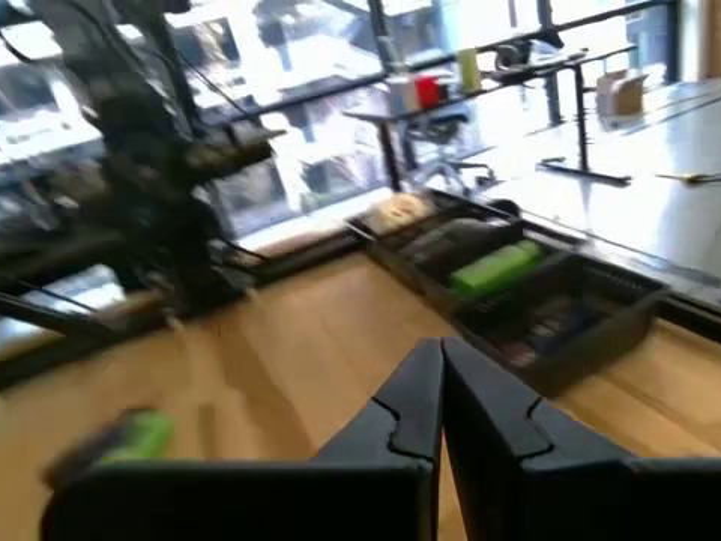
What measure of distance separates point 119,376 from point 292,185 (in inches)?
123.34

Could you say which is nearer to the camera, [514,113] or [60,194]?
[60,194]

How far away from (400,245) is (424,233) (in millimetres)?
36

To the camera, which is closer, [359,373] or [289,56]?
[359,373]

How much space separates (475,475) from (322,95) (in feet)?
12.138

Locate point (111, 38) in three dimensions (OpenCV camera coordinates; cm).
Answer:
(-25.0, -23.5, 51.2)

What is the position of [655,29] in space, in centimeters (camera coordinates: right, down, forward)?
(287.4, -234.9, 448.1)

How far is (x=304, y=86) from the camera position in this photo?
3490 mm

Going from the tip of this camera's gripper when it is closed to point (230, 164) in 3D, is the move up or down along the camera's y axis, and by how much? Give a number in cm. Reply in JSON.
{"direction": "up", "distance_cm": 12.8}

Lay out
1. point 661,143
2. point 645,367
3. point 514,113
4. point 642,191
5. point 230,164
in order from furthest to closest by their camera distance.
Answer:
point 514,113 > point 661,143 > point 642,191 > point 230,164 > point 645,367

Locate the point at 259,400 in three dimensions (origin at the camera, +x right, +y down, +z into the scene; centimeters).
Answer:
(-9.5, 12.4, 47.5)

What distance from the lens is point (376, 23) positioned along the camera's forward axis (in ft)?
11.488

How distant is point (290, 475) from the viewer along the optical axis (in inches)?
1.38

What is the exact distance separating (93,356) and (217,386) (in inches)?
9.50

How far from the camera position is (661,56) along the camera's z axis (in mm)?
4598

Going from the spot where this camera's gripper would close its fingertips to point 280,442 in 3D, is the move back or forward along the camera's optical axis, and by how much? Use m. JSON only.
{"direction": "forward", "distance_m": 0.306}

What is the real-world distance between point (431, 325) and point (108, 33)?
17.43 inches

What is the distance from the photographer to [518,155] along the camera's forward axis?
376.2 centimetres

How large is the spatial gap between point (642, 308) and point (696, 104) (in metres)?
4.850

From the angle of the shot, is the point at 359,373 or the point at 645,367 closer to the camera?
the point at 645,367

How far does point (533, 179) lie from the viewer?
3.401m

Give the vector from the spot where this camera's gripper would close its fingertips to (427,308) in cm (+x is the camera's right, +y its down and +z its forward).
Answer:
(5.7, 2.4, 43.6)

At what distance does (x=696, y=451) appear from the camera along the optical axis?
0.295 meters

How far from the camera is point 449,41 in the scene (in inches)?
144.67

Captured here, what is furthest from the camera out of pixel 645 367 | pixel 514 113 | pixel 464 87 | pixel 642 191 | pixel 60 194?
pixel 514 113

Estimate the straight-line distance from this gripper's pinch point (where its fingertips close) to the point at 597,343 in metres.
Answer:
0.299

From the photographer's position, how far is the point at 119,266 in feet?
3.337
